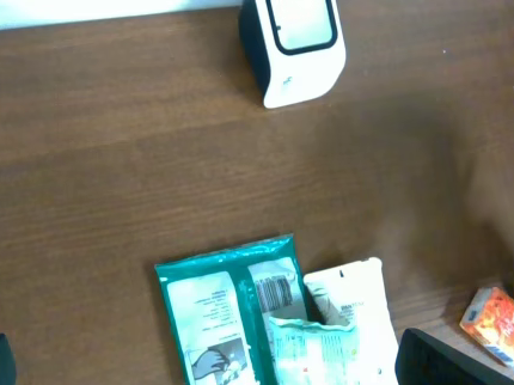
Suppose someone pokes the orange tissue pack so it slides right in the picture; does it go away from the centre or toward the centre of the frame?
Answer: away from the centre
From the camera's view, is it false that the barcode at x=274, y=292 is to the right of the gripper?
Answer: no
From the middle of the image, which direction, left or right, should a sideways sweep go so that it meets the orange tissue pack on its way to the border?
Answer: right
If the gripper moved a little to the left in this view, would it get closer to the barcode?
Answer: no
